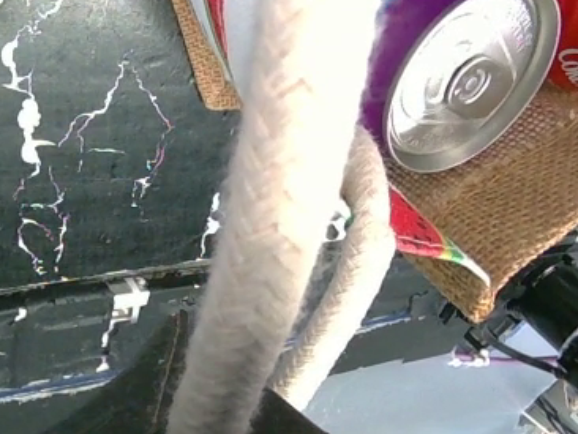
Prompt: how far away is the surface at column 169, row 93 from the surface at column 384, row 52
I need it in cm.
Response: Approximately 12.8 centimeters.

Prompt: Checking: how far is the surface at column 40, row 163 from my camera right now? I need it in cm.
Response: Approximately 24.6 centimeters.

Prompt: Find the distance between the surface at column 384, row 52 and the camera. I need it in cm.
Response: Approximately 15.6 centimeters.

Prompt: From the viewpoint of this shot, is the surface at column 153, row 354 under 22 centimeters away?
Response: Yes.

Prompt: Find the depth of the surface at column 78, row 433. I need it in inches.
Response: Approximately 2.8 inches.

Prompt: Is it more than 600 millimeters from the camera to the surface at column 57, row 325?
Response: No.

